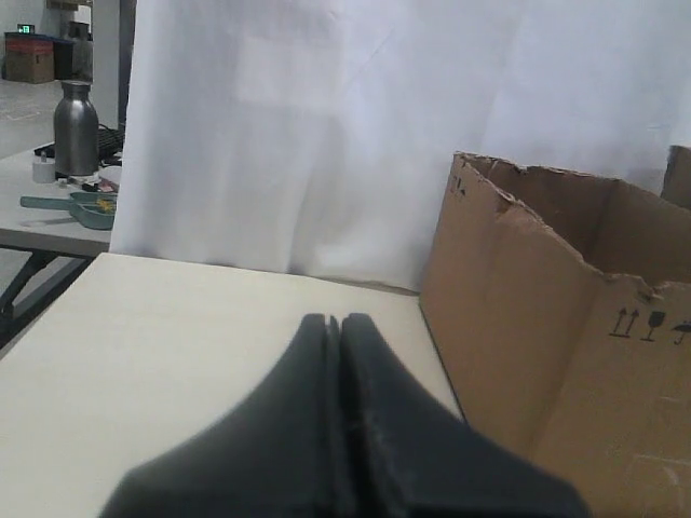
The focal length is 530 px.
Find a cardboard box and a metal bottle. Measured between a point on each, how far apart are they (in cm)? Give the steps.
Cardboard box: at (677, 177), depth ≈ 55.4 cm
Metal bottle: at (76, 121), depth ≈ 81.3 cm
Difference in the image plane ≈ 75.8 cm
Depth difference = 81.3 - 55.4 = 25.9 cm
Distance = sqrt(difference in the image plane^2 + depth difference^2) = sqrt(75.8^2 + 25.9^2) = 80.1 cm
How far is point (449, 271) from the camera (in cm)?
55.5
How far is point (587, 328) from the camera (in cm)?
29.3
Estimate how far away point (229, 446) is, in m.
0.06
